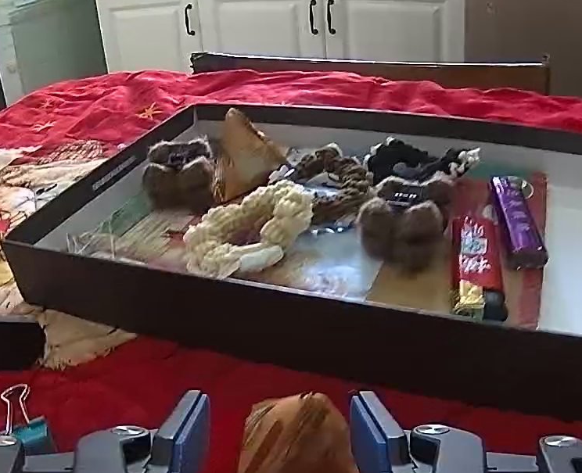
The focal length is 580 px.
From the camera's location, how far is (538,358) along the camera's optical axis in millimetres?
196

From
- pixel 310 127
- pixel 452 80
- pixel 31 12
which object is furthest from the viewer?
pixel 31 12

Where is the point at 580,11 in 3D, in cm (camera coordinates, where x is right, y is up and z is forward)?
(65.5, 51.6, 113.5)

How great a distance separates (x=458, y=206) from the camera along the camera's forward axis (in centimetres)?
34.5

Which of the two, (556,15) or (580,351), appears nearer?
(580,351)

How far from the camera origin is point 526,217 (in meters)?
0.30

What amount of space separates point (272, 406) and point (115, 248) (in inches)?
7.20

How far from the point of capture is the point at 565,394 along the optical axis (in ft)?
0.65

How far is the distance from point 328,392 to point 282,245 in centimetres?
9.3

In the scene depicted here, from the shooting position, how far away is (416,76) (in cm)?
67.6

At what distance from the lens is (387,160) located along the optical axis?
366 mm

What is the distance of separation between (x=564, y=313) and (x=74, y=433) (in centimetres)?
23.0

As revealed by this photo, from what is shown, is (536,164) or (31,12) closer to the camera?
(536,164)

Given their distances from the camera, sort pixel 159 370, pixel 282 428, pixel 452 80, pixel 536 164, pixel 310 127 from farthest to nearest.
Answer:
pixel 452 80, pixel 310 127, pixel 536 164, pixel 159 370, pixel 282 428

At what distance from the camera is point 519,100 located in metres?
0.51

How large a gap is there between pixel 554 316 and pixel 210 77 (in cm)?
48.4

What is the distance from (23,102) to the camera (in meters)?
0.65

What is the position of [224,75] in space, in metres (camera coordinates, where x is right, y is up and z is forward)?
(-0.073, 0.178, 0.624)

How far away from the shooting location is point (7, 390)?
0.798ft

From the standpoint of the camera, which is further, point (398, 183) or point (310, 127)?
point (310, 127)

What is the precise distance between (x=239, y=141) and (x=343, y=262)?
0.12 m

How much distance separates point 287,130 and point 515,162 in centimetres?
16.8

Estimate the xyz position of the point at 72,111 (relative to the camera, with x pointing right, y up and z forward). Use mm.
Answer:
(-239, 140, 601)
